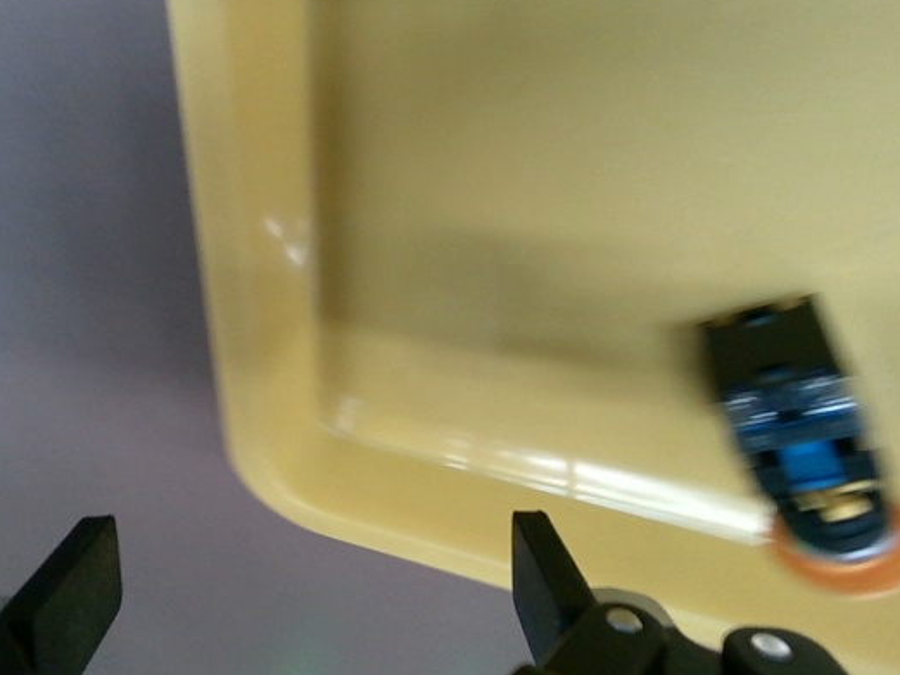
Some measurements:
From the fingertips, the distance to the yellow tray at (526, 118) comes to 116 millimetres.
